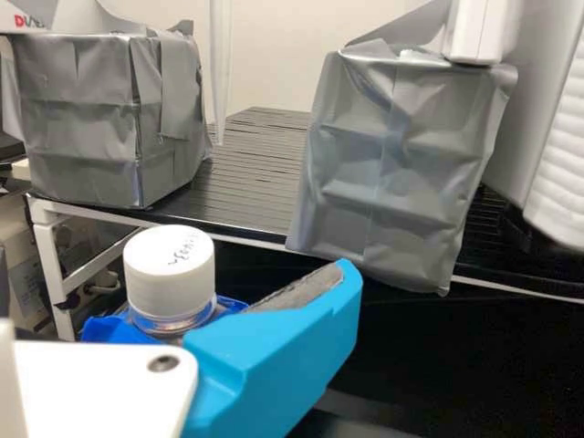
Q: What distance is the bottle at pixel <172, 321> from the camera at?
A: 0.178 m.
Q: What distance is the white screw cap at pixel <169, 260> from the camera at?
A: 0.171 m.
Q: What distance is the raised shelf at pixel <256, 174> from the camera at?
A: 0.380 m.
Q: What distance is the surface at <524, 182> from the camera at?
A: 0.206 m.
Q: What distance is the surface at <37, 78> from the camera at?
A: 0.259 m.
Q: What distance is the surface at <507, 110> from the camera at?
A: 0.229 m.
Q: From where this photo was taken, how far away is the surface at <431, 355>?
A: It's about 0.369 m away.
